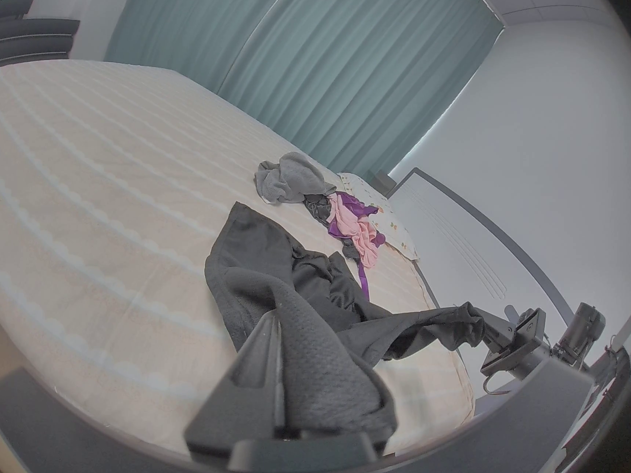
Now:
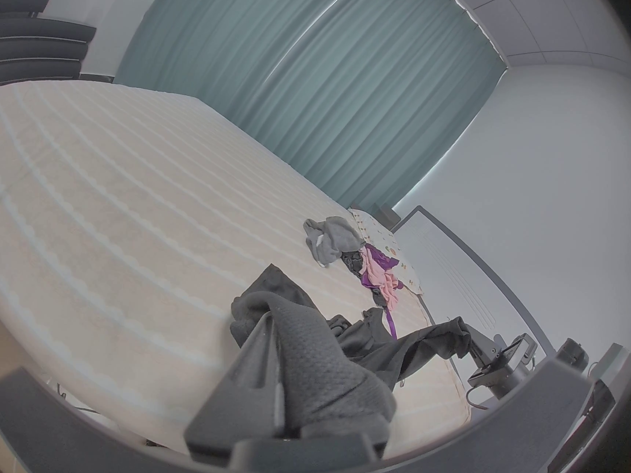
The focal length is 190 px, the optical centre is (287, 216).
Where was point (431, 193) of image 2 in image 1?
[429, 154]
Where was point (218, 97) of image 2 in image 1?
[199, 71]
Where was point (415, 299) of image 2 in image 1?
[408, 264]
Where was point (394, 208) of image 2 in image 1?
[390, 174]
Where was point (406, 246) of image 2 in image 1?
[401, 210]
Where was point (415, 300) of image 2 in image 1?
[408, 266]
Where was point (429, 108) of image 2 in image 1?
[421, 65]
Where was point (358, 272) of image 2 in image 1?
[325, 220]
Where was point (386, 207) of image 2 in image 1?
[381, 173]
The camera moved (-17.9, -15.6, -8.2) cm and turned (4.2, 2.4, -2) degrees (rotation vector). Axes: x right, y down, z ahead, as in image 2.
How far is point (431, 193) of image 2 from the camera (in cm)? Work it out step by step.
Same point in image 1: (429, 154)
Lens distortion: too large to triangulate
Depth by eye ~ 142.2 cm
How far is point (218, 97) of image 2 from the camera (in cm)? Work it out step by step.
Same point in image 1: (199, 71)
Lens distortion: too large to triangulate
Depth by eye ~ 149.6 cm
